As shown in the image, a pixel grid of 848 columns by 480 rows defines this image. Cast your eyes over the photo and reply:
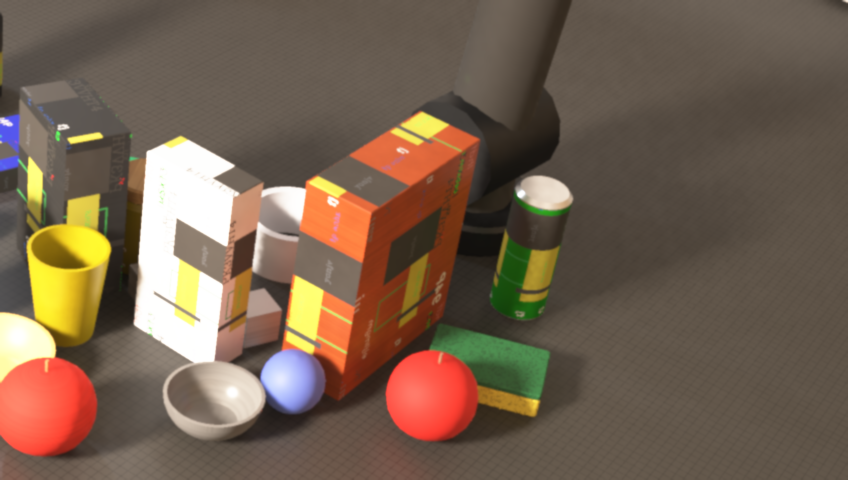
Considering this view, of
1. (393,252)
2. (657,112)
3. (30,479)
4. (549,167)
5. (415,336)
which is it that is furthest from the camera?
(657,112)

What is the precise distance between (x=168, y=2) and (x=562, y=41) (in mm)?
494

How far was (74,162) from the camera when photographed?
4.297ft

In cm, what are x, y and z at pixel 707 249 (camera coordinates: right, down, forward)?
(29.6, 1.0, 164.0)

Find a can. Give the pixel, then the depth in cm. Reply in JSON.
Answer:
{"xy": [530, 247], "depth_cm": 143.0}

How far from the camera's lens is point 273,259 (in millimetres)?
1458

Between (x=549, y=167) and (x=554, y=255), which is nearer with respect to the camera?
(x=554, y=255)

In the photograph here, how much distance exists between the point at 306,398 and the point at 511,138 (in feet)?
1.18

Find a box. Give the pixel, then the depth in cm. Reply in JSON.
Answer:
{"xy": [378, 248], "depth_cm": 127.6}

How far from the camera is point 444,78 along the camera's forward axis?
73.06 inches

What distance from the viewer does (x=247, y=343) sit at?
1.38 metres

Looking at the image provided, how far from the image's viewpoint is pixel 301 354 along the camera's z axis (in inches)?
51.25

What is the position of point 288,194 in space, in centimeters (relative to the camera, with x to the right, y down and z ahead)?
(-13.0, -4.4, 151.3)

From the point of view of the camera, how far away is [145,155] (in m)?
1.61

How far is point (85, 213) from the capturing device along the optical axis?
53.01 inches

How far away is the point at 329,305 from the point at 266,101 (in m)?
0.50

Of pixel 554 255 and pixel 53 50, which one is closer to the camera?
pixel 554 255

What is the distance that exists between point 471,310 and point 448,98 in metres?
0.20

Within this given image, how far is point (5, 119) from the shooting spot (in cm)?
157.5
